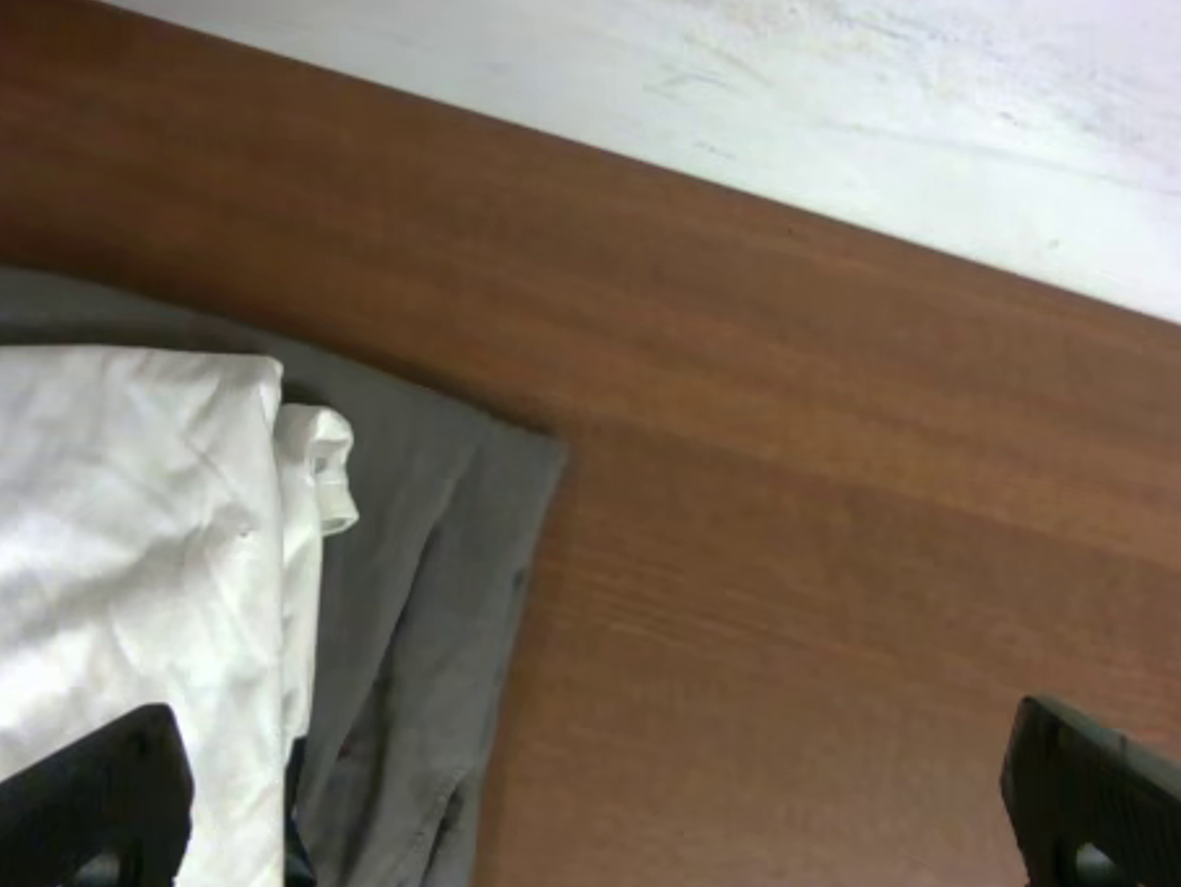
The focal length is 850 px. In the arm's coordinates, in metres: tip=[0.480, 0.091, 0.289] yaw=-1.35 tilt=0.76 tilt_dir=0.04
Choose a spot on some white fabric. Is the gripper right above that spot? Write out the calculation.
White fabric: at (32, 503)
Spot straight below the gripper: (491, 713)
Gap right in the image ≈ -0.162 m
Gap up in the image ≈ 0.068 m
Image right, in the arm's axes = (cos(yaw), sin(yaw)) = (cos(-1.35), sin(-1.35)) = (0.219, -0.976)
Image up, in the arm's axes = (-sin(yaw), cos(yaw)) = (0.976, 0.219)
Move = gap right * image right + gap up * image up = -0.162 * (0.219, -0.976) + 0.068 * (0.976, 0.219) = (0.031, 0.173) m
Target = tip + move = (0.480, 0.091) + (0.031, 0.173) = (0.511, 0.264) m
Distance to move = sqrt(0.031^2 + 0.173^2) = 0.176 m
Lined up (within 0.02 m)? 0.176 >= 0.02, so no
